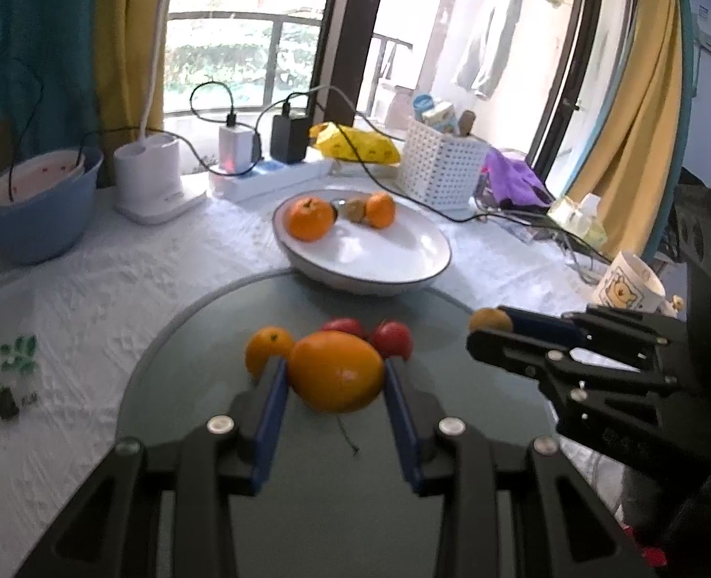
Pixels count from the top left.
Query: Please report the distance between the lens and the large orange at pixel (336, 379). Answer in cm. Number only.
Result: 10.6
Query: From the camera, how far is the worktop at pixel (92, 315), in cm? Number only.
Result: 18.7
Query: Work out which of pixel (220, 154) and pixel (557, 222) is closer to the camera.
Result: pixel (220, 154)
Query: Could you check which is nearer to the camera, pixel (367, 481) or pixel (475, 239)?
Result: pixel (367, 481)
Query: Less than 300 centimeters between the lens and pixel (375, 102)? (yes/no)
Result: yes
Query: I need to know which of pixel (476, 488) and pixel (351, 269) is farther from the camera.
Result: pixel (351, 269)
